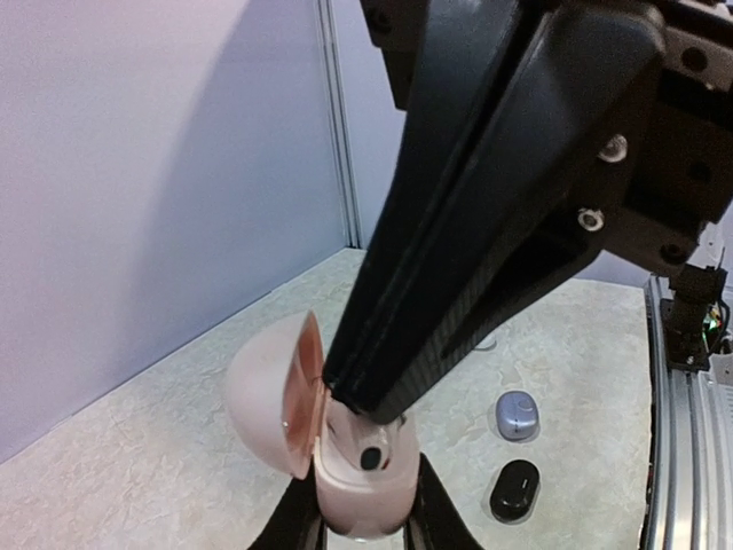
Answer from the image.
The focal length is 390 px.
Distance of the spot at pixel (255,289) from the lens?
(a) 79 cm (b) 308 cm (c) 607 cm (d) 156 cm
a
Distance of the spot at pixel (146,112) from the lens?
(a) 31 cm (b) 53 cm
b
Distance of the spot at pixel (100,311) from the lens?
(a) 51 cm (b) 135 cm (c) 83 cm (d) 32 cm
a
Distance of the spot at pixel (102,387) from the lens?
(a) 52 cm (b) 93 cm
a
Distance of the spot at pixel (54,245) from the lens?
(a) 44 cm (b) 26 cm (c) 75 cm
a
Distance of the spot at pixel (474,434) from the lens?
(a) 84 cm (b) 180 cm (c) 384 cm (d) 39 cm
d
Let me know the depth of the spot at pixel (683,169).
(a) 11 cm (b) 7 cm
b
